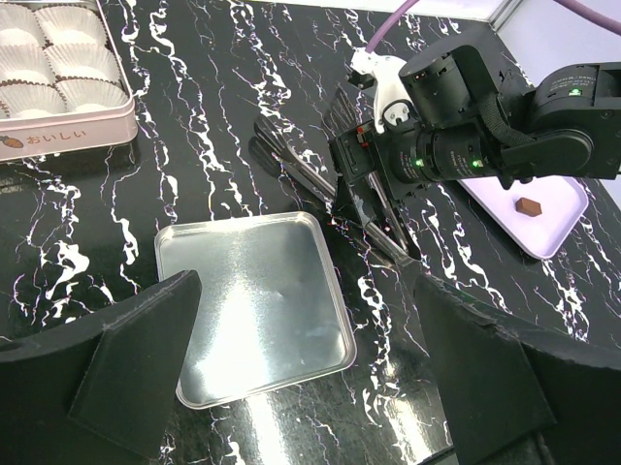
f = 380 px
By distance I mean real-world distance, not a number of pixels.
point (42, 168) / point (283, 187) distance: 26.3 cm.
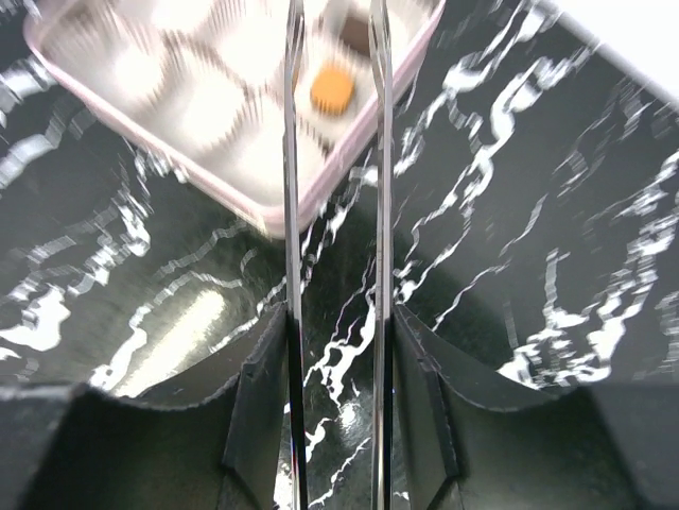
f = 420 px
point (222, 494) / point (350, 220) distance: 22.2 cm.
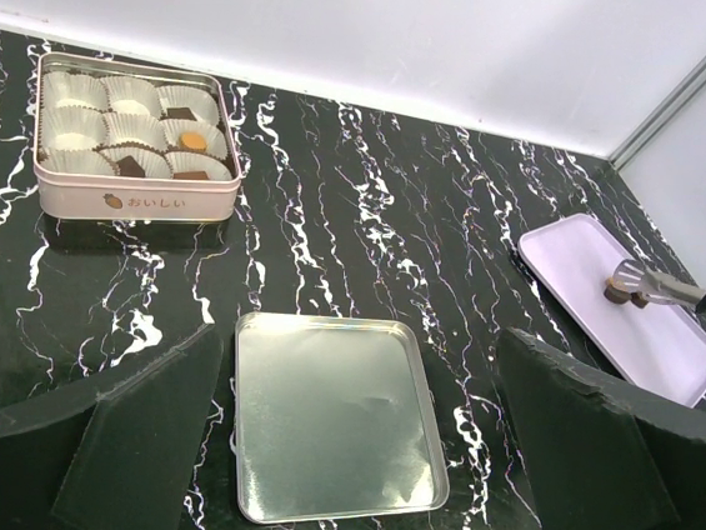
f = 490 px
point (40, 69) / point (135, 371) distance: 54.6 cm.
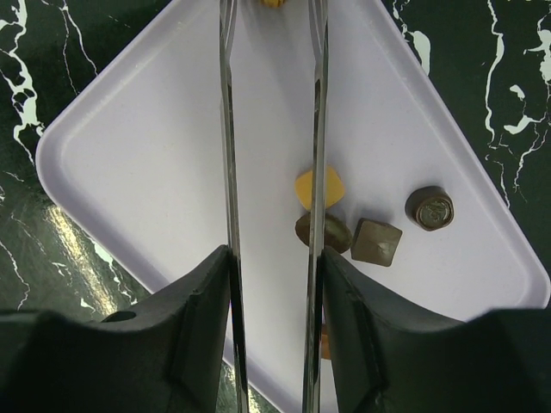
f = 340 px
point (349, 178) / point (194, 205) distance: 10.2 cm.
